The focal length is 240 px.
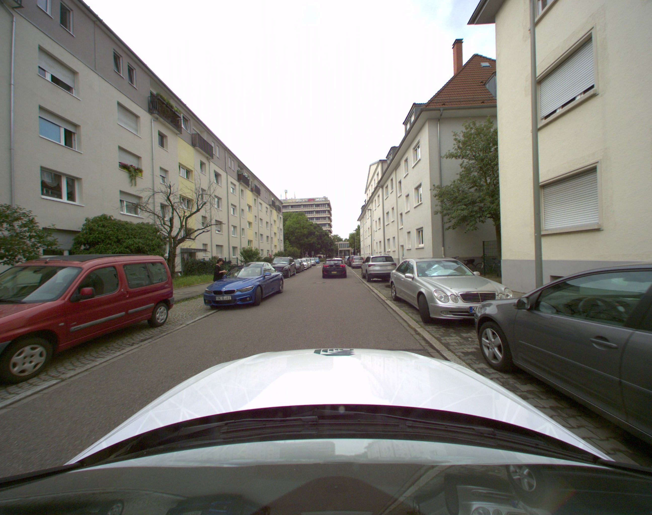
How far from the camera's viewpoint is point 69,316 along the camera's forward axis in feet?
12.9

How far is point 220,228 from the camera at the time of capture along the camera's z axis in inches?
1125

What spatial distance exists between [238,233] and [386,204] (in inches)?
780

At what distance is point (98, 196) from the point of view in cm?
1368

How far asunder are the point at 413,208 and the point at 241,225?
80.1 ft

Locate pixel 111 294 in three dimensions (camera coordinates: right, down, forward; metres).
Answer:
(-4.20, 0.72, 4.68)

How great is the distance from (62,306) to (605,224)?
423 inches

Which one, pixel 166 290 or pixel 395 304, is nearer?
pixel 166 290

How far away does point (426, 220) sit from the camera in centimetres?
1635

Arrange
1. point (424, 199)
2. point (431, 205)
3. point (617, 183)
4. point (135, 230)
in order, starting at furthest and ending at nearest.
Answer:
point (424, 199)
point (431, 205)
point (135, 230)
point (617, 183)

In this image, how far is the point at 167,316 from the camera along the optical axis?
6.42 meters

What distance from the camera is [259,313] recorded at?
7.00 m

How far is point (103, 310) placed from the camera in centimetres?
451

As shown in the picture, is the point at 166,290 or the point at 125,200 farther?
the point at 125,200

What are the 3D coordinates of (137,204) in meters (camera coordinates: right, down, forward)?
(-10.71, -2.82, 13.53)

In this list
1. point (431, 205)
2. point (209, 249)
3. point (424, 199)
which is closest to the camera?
point (431, 205)

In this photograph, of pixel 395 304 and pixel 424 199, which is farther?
pixel 424 199

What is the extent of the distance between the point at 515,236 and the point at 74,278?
39.9ft

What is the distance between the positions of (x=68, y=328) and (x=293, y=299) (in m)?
5.80

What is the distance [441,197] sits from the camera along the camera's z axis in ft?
46.8

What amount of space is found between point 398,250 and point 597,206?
18547 millimetres

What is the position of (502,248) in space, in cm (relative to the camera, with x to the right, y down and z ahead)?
(629, -29, 893)

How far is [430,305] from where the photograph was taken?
5.14 m
